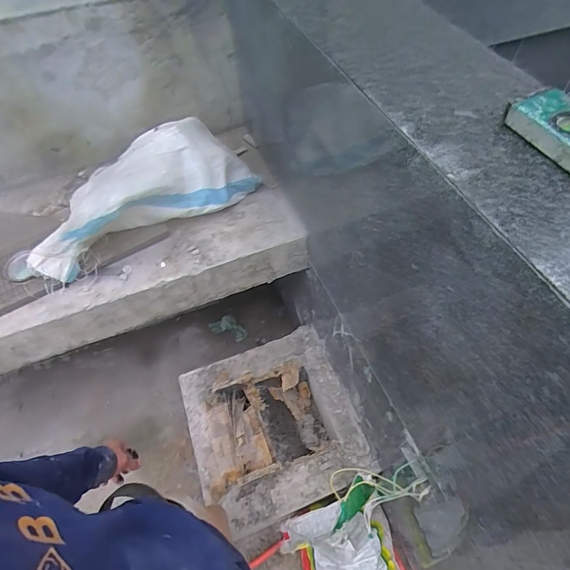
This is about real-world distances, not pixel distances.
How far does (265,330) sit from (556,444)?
4.158 ft

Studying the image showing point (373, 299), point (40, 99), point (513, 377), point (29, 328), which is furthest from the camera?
point (40, 99)

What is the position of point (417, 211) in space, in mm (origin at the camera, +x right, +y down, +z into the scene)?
(160, -86, 442)

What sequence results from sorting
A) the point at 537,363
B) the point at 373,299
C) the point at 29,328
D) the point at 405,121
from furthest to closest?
the point at 29,328
the point at 373,299
the point at 405,121
the point at 537,363

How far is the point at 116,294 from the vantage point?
31.99 inches

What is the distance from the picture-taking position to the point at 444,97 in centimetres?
44.6

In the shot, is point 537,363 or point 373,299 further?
point 373,299

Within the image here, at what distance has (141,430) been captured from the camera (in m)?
1.34

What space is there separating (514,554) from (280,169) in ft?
4.32

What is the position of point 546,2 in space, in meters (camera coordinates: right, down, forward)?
(0.590, -0.631, 0.859)

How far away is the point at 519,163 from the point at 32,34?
96.3cm

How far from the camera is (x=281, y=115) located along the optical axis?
39.43 inches

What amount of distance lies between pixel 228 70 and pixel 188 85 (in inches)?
4.07

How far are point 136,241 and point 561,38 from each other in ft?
3.97

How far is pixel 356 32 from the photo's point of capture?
545 mm

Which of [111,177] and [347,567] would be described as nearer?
[111,177]

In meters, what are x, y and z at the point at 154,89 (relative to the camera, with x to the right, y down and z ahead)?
(-0.312, -0.464, 0.922)

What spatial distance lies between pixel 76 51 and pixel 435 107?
2.562 ft

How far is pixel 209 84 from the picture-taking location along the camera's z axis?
957 millimetres

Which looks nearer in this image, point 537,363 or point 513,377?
point 537,363

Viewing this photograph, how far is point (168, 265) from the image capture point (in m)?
0.86

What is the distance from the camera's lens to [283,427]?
1.09 metres

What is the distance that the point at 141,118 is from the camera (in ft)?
3.25
